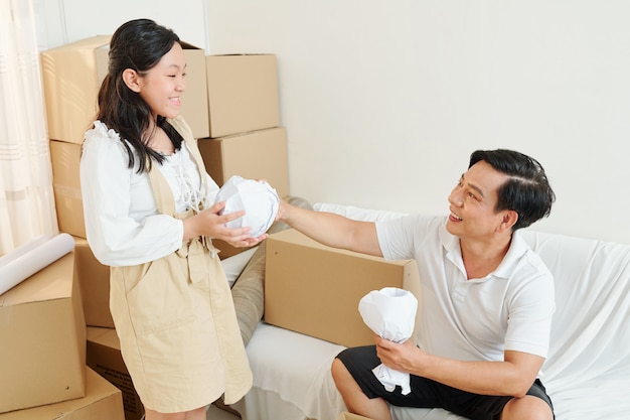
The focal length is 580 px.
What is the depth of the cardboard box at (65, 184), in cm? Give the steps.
Edge pixels: (65, 142), (70, 234)
Real size ≈ 35.3 cm
Size in pixels = √((70 − 65)² + (234 − 142)²) = 92 px
Depth = focal length × real size ÷ size in pixels = 580 × 35.3 ÷ 92 = 222.5 cm
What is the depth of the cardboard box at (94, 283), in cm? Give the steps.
Edge pixels: (84, 239), (97, 327)
Real size ≈ 33.2 cm
Size in pixels = √((97 − 84)² + (327 − 239)²) = 89 px
Depth = focal length × real size ÷ size in pixels = 580 × 33.2 ÷ 89 = 216.4 cm
